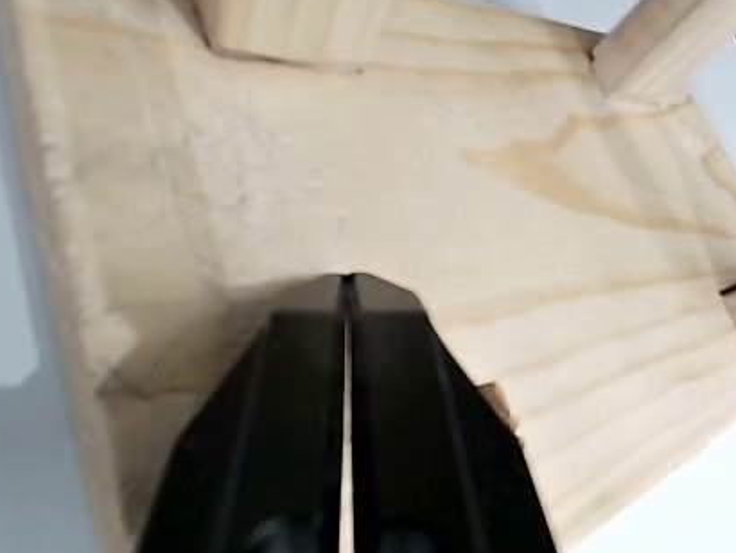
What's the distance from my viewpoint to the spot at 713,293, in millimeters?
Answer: Approximately 184 millimeters.
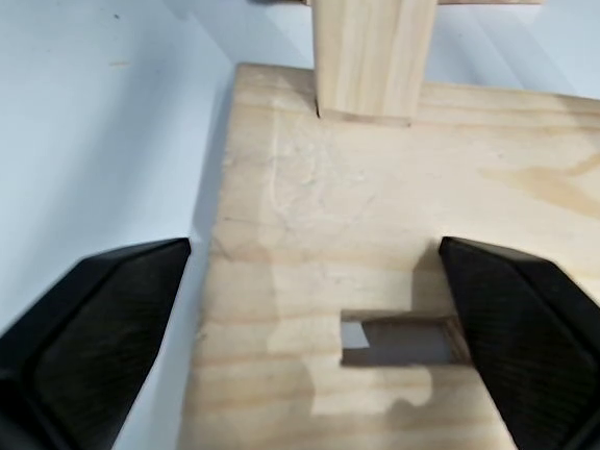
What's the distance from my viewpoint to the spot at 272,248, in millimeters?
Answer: Approximately 98 millimeters.
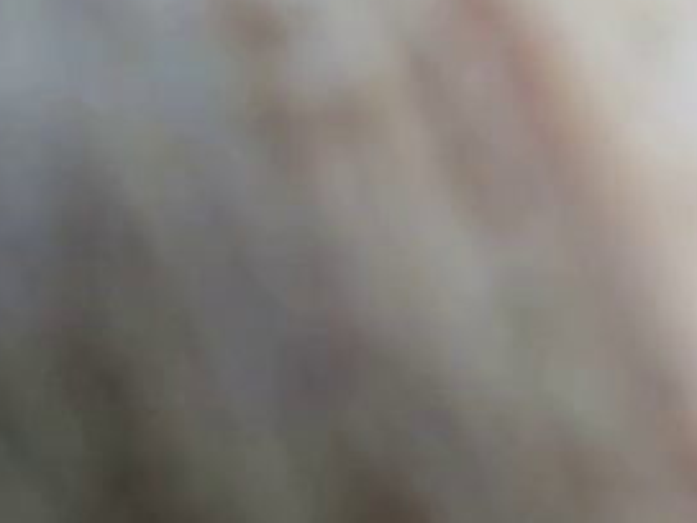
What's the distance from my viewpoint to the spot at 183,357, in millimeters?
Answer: Approximately 71 millimeters.
